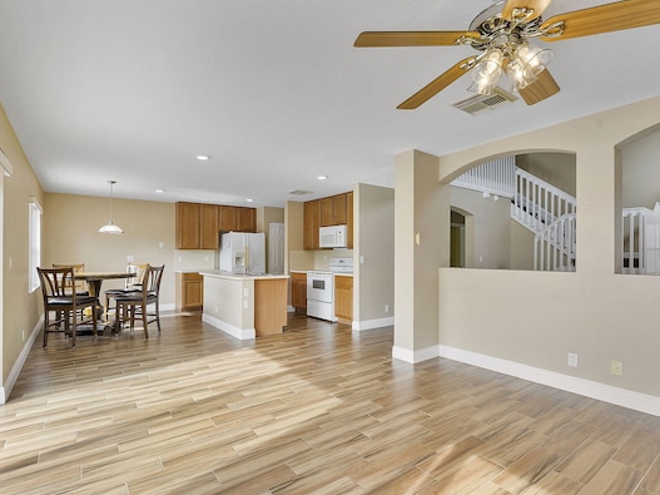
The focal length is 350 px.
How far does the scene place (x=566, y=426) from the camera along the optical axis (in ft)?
8.24

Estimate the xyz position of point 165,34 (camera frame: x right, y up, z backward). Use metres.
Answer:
(-0.87, 1.12, -1.77)

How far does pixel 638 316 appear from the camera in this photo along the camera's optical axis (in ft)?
9.32

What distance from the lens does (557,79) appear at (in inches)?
96.3

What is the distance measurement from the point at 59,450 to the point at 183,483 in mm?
909

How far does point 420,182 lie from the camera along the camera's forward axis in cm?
397

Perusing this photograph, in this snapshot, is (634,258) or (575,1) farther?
(634,258)

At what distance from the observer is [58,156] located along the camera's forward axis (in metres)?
3.79

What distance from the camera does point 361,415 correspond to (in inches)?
101

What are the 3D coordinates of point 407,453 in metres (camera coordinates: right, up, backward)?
(0.46, -1.24, -2.10)

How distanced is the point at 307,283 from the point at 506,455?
4.80 meters

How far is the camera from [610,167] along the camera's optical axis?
2977mm

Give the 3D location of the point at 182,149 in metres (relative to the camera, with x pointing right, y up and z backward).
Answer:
(-1.63, 1.07, -3.69)

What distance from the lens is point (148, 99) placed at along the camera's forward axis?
8.18 feet

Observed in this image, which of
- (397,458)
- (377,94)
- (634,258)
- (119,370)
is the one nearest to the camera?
(397,458)

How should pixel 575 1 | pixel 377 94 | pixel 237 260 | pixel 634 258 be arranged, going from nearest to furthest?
pixel 575 1 → pixel 377 94 → pixel 634 258 → pixel 237 260

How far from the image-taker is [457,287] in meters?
4.03

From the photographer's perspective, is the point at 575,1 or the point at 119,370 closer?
the point at 575,1

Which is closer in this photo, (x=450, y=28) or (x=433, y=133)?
(x=450, y=28)

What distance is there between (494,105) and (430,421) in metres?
2.40

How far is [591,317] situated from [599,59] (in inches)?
78.7

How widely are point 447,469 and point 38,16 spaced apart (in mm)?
3156

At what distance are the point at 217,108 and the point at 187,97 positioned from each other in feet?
0.85
